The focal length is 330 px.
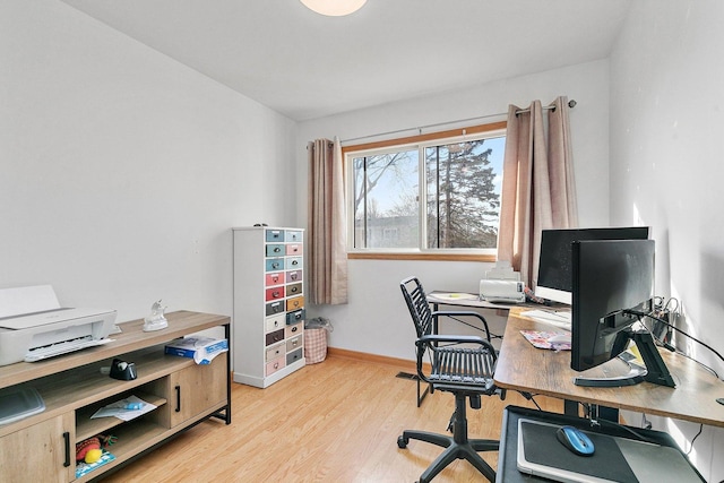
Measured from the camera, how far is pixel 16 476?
1.26 meters

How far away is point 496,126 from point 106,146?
2.85 m

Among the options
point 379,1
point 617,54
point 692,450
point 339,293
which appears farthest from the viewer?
point 339,293

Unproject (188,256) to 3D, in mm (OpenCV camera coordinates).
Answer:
(-1344, 114, 2553)

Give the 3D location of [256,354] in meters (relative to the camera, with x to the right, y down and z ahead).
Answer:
(-0.88, 0.95, 2.76)

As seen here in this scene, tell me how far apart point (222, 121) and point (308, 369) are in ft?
7.78

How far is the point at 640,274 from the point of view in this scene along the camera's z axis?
1.11 metres

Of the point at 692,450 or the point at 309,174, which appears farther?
the point at 309,174

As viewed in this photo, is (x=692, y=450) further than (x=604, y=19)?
No

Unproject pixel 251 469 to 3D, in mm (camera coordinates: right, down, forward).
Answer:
(-581, 1203, 1736)

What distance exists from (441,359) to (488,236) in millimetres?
1401

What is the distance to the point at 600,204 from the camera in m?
2.49

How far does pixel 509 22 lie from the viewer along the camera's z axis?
6.68 feet

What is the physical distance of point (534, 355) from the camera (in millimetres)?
1255

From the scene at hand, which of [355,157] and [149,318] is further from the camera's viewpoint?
[355,157]

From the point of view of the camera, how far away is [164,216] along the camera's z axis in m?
2.39

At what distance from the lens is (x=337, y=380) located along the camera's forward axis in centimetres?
287

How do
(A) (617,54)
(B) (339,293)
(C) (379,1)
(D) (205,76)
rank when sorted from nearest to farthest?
(C) (379,1) → (A) (617,54) → (D) (205,76) → (B) (339,293)

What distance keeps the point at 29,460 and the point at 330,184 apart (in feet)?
9.07

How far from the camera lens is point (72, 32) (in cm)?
189

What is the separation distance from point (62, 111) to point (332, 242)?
2.19 metres

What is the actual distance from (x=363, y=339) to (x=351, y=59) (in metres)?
2.53

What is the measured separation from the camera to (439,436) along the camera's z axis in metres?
1.84
